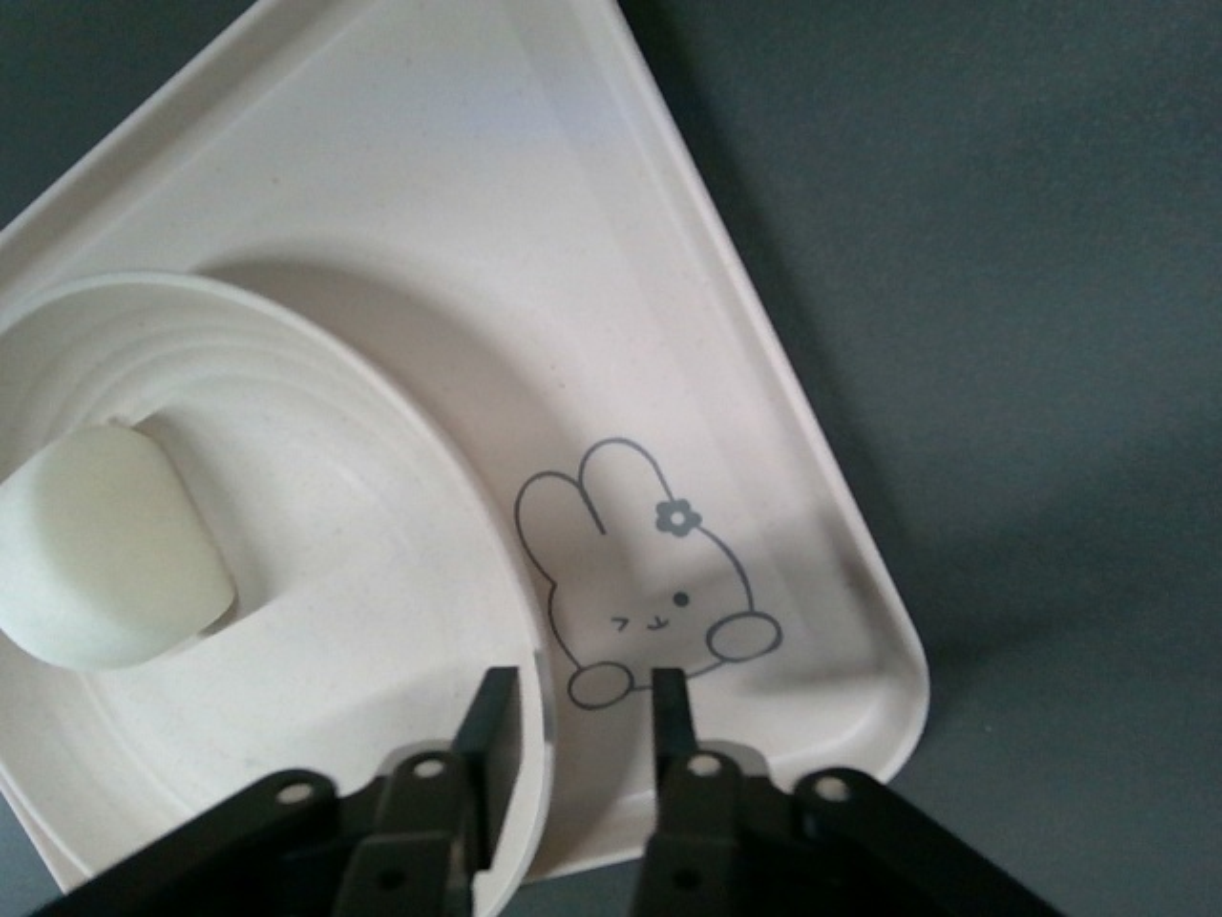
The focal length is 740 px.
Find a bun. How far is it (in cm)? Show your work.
Location: (105, 547)
Edges: (40, 449), (146, 661)
Span in pixels = sqrt((146 - 40)**2 + (661 - 449)**2) = 237 px
True span ~ 6.1 cm
Depth = focal length * true span / span in pixels = 740 * 6.1 / 237 = 19.0 cm
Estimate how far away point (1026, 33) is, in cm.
13.7
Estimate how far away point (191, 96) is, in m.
0.177
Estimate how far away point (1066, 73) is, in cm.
13.6
